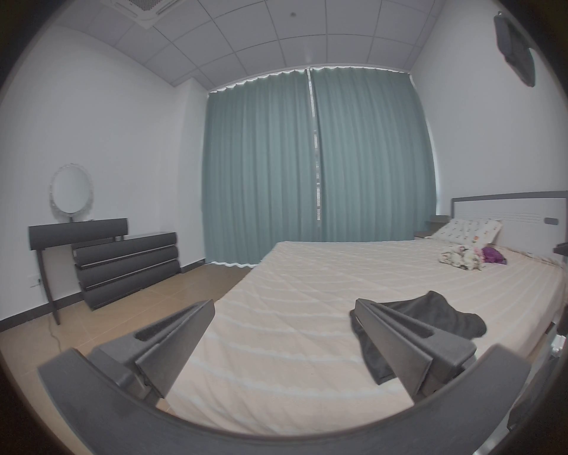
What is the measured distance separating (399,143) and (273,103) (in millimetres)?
1777

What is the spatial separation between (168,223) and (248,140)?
1.522 metres

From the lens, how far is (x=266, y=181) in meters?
1.926

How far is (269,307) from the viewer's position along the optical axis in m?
0.436

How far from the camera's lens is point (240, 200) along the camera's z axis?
6.624 feet

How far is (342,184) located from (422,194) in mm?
1113

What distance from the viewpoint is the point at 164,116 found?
54.68 inches

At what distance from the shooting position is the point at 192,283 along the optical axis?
1.473 metres

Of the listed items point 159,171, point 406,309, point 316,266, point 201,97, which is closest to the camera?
point 406,309

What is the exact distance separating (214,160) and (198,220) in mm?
906

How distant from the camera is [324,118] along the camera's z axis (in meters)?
1.684

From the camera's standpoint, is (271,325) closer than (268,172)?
Yes

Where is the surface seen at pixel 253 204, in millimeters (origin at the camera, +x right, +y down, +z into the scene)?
(-395, -305, 1991)

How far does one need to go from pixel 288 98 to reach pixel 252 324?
2.465 m

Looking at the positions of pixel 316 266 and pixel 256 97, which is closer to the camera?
pixel 316 266

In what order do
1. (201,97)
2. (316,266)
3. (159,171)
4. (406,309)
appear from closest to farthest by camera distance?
(406,309)
(316,266)
(159,171)
(201,97)

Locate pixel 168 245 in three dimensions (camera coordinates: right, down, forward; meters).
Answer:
(-1.381, 0.216, 1.590)

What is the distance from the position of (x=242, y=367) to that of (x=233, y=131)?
2469 mm

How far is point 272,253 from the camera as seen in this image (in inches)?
42.53

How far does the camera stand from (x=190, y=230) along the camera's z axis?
1924 mm

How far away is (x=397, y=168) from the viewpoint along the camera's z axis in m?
1.570

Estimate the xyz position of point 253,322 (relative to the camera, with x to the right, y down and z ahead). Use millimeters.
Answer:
(-76, 247, 360)

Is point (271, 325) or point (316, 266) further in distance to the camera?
point (316, 266)
